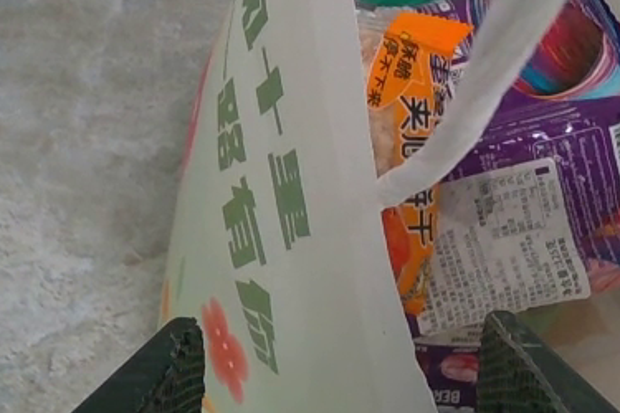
- A person stands across from the camera looking straight at it. To that person, is the orange packet at column 402, row 83 on the left or right side of the purple packet at column 599, row 190?
- right
- If the orange packet at column 402, row 83 were slid straight toward the purple packet at column 599, row 190, would it move left or right across the image?
- right
